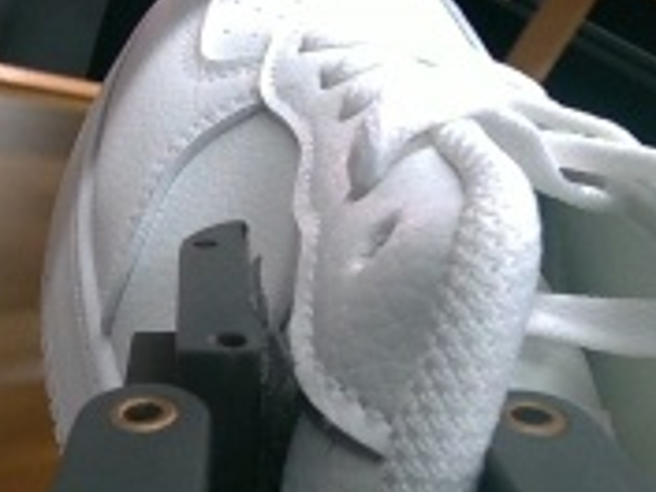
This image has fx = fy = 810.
| sensor-to-tongue @ (x=382, y=475) distance | 81 millimetres |
| point (x=516, y=136) depth value | 127 millimetres |
| distance camera to point (x=464, y=277) | 86 millimetres |
| distance camera to point (x=124, y=478) | 67 millimetres |
| est. distance the tongue @ (x=382, y=475) to point (x=124, y=478) | 27 millimetres |
